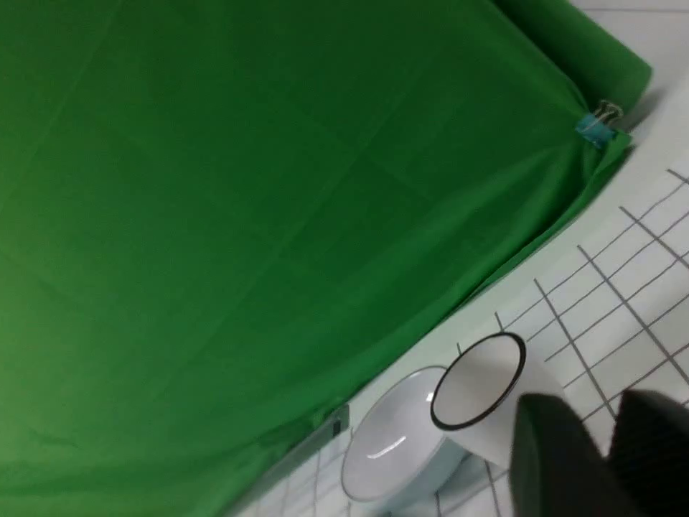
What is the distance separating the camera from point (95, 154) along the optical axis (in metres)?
0.648

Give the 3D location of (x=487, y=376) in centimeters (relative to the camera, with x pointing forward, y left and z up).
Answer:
(43.3, -9.6, -7.9)

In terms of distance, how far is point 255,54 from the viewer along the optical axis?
609mm

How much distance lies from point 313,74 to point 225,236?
0.188 meters

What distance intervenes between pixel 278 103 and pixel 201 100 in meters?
0.073

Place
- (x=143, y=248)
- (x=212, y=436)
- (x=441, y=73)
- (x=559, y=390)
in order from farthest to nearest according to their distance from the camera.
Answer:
1. (x=212, y=436)
2. (x=143, y=248)
3. (x=441, y=73)
4. (x=559, y=390)

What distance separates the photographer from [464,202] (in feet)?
2.141

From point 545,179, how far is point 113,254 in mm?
449

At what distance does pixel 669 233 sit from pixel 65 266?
57.8 cm

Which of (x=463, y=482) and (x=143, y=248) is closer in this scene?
(x=463, y=482)

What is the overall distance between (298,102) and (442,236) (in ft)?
0.641

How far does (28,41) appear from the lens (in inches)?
23.95

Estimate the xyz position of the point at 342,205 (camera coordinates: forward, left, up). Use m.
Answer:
(0.662, 0.002, 0.054)

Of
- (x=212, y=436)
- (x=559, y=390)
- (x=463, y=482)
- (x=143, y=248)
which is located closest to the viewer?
(x=559, y=390)

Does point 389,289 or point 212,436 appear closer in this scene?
point 389,289

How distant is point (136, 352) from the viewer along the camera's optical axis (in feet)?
2.396

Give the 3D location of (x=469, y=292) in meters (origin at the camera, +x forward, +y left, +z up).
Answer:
(0.679, -0.131, -0.036)

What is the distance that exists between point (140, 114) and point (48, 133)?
0.308 ft

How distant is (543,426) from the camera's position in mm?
96

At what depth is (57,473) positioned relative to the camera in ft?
2.610

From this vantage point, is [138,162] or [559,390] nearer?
[559,390]

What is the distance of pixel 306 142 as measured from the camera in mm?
639

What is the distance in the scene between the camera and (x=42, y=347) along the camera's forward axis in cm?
73.4
